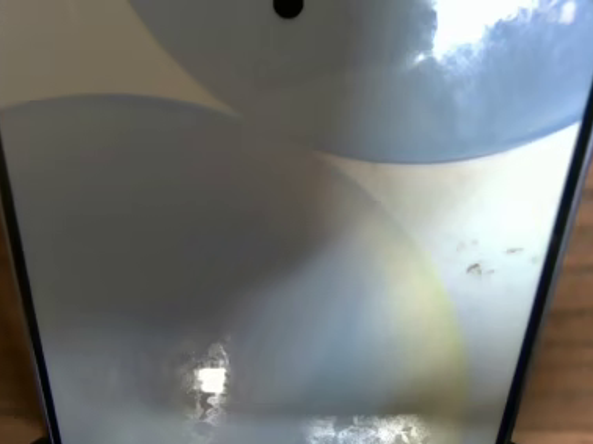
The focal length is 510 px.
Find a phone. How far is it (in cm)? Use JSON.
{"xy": [289, 165], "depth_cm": 6.4}
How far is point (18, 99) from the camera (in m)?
0.061
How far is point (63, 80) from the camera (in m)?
0.060
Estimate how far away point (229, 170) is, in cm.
6.4
